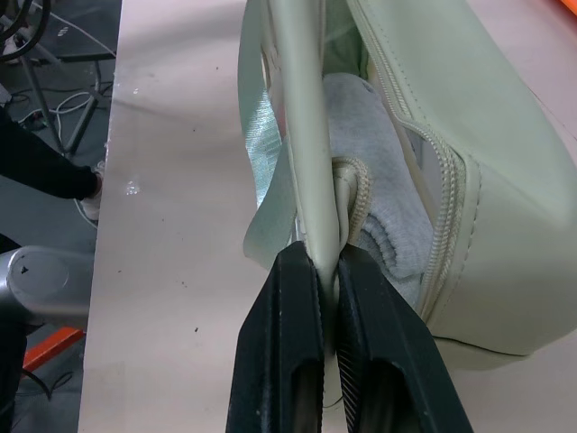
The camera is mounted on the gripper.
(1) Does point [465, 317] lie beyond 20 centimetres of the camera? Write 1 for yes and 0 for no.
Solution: 0
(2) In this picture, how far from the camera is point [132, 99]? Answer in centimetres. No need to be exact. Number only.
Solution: 34
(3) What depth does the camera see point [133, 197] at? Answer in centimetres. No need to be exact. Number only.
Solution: 28
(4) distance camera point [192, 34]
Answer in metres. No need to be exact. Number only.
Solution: 0.40
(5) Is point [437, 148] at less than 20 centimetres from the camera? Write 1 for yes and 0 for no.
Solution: 1
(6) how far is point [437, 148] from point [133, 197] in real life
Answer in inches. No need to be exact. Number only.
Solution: 10
